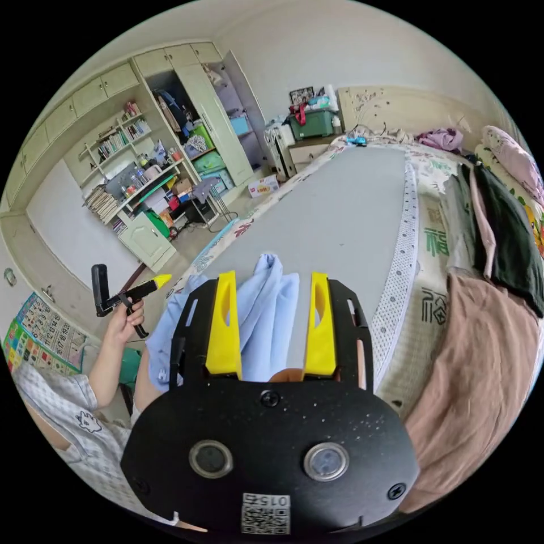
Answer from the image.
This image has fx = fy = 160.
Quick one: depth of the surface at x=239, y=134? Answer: 1.930 m
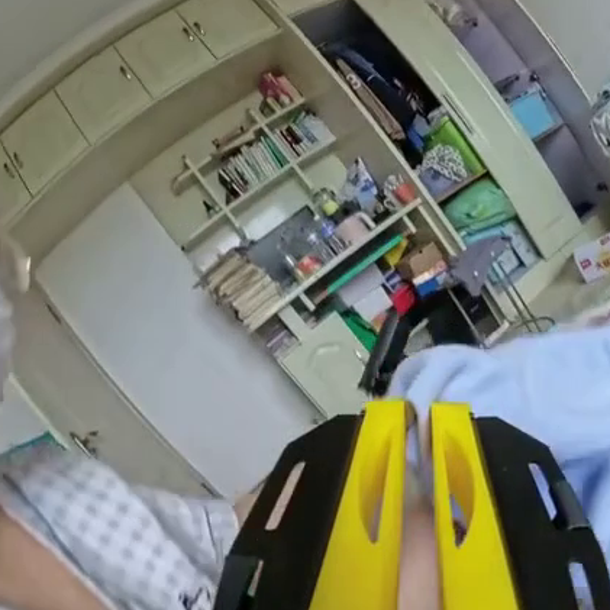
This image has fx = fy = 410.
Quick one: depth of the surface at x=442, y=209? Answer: 2.466 m
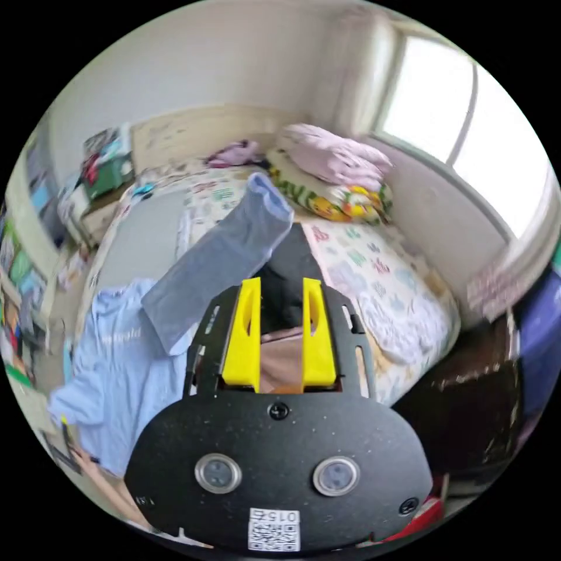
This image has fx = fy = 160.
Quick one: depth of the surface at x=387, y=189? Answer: 0.951 m
